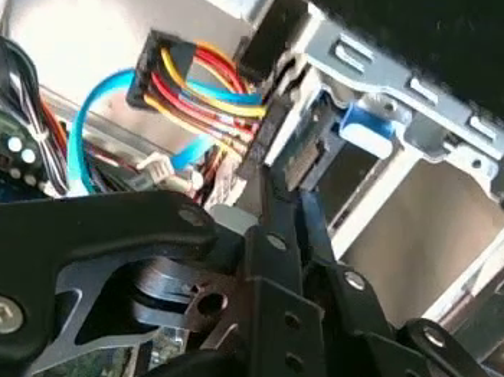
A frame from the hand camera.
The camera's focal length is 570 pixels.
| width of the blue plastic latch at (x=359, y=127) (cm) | 1.1 |
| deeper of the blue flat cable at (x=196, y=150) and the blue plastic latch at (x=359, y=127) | blue flat cable |
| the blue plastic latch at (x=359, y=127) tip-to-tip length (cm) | 1.7 |
